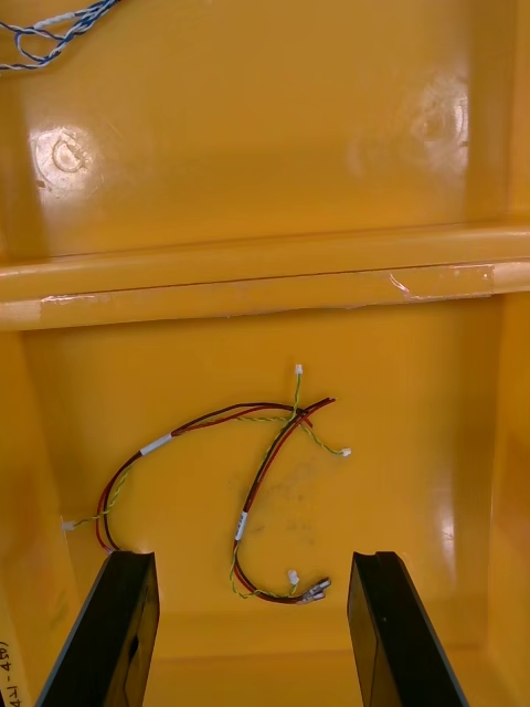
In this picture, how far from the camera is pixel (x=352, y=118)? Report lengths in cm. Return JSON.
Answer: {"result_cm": 24.4}
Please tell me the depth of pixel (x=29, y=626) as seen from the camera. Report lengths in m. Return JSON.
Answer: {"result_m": 0.263}
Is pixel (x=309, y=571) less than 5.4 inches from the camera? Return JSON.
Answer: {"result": false}
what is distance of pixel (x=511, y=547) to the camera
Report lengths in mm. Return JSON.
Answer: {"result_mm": 284}
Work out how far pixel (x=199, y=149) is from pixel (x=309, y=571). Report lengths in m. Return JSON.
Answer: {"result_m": 0.290}
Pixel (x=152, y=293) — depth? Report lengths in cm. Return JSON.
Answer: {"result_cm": 20.4}
